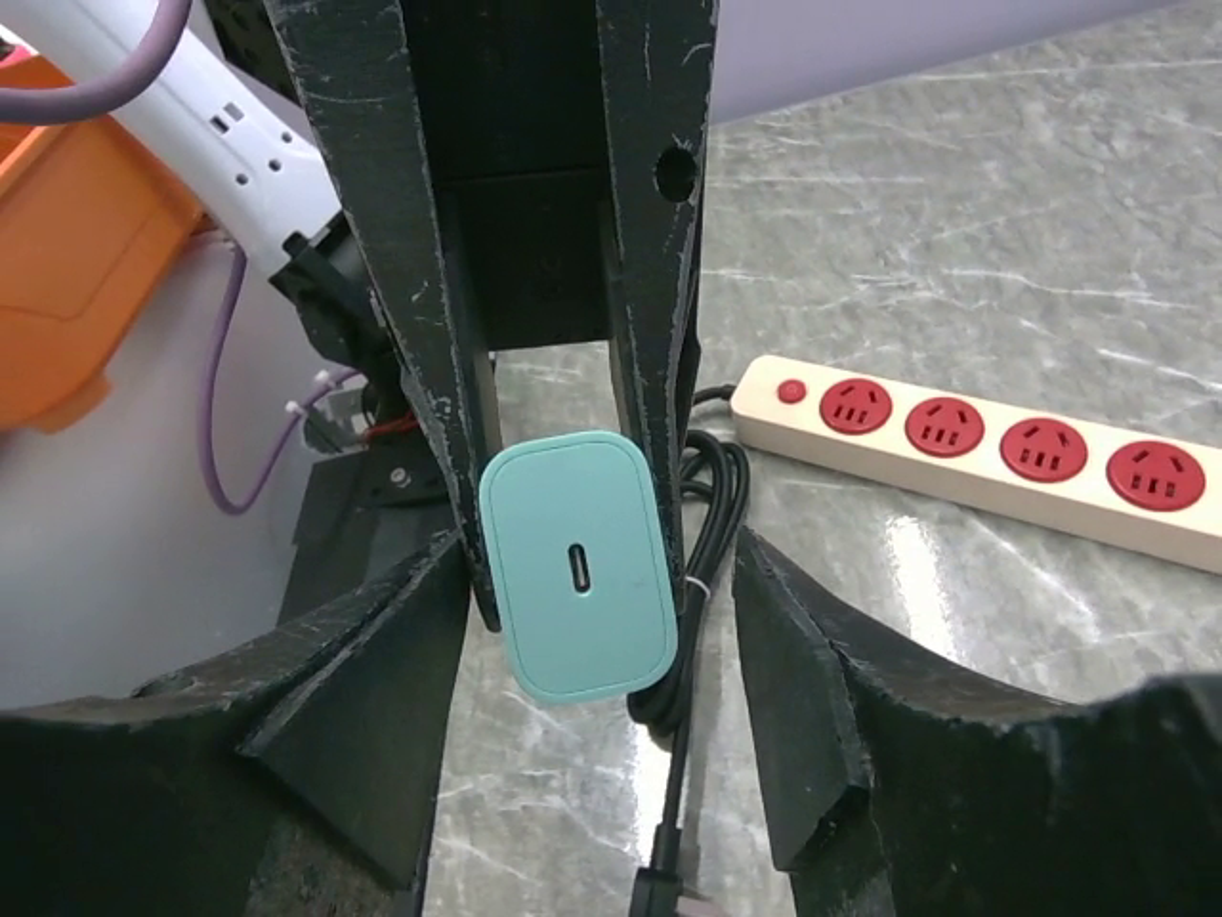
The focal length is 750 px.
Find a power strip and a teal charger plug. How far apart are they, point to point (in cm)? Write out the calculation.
Power strip: at (1114, 486), depth: about 32.7 cm
Teal charger plug: at (566, 501), depth: about 11.7 cm
Gap in the image plane: about 22.4 cm
Depth gap = 32.7 - 11.7 = 21.0 cm
Straight-line distance = sqrt(gap in the image plane^2 + depth gap^2) = sqrt(22.4^2 + 21.0^2) = 30.7 cm
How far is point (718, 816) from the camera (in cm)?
32.5
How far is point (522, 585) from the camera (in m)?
0.118
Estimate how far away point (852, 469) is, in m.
0.397
